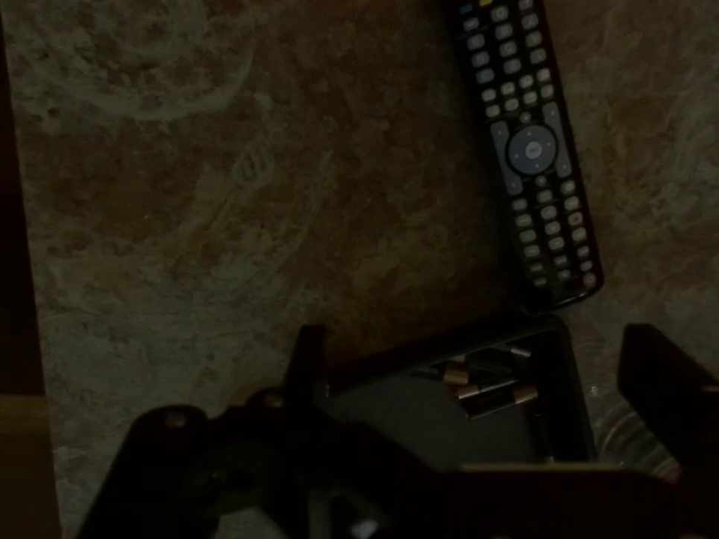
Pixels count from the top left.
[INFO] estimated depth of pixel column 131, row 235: 315 millimeters
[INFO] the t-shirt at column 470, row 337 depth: not found
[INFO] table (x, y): column 213, row 262
